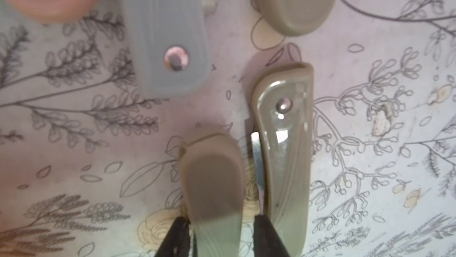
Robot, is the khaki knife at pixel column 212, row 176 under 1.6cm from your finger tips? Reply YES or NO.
NO
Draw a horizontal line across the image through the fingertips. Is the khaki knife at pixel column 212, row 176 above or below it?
above
